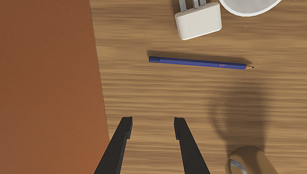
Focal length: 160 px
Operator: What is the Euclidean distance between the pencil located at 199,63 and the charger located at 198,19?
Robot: I'd say 6.4 centimetres.
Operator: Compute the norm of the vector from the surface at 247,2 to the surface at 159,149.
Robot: I get 26.3 centimetres.
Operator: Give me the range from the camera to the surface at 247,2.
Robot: The camera is 18.1 centimetres from the surface at 247,2.
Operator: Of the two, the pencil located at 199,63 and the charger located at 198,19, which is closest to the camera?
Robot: The charger is nearer.
